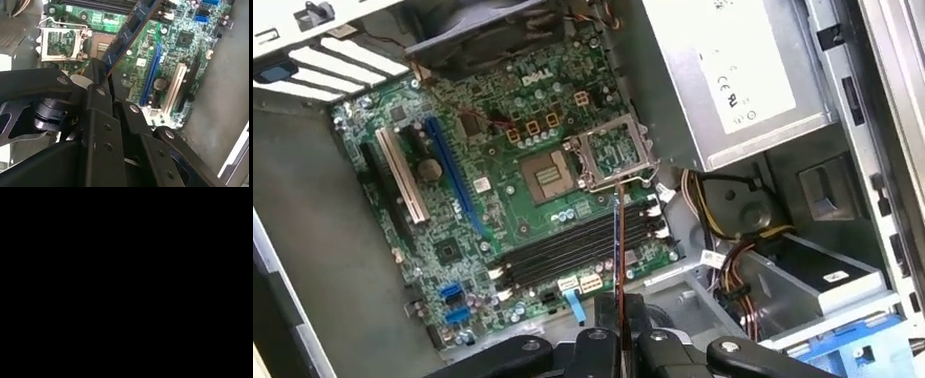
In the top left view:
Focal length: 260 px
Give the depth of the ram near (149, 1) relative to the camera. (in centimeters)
14cm
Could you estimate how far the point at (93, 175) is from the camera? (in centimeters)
7cm
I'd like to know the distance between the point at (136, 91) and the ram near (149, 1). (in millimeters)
270mm
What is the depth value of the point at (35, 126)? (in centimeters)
10cm
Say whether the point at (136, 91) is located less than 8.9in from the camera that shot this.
no
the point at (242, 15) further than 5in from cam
yes
